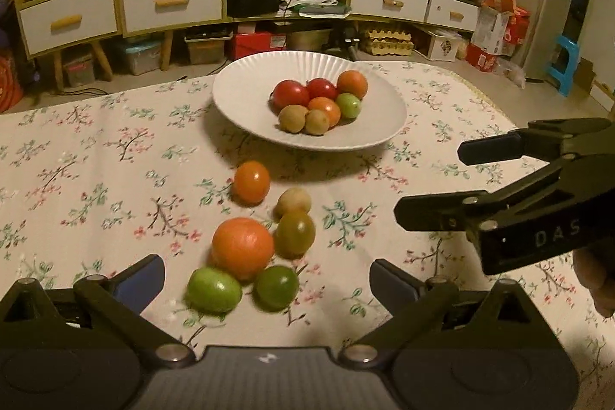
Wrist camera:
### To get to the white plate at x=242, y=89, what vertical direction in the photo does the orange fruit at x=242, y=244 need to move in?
Up.

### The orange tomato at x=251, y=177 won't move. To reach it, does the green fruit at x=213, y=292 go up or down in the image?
Up.

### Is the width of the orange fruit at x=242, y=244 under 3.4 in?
Yep.

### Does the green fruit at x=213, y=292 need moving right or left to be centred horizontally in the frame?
Right.

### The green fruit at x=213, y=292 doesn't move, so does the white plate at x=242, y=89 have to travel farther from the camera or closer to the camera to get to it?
Closer.

